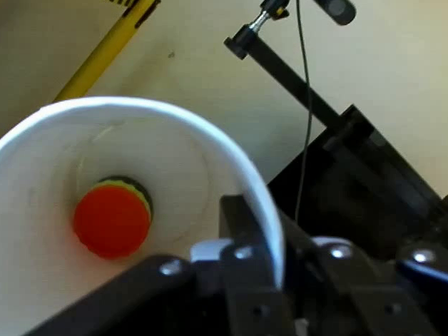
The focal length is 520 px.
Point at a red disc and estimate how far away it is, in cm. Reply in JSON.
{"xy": [113, 211], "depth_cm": 22.1}
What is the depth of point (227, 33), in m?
2.052
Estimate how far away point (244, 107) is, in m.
2.118
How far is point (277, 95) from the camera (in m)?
2.085
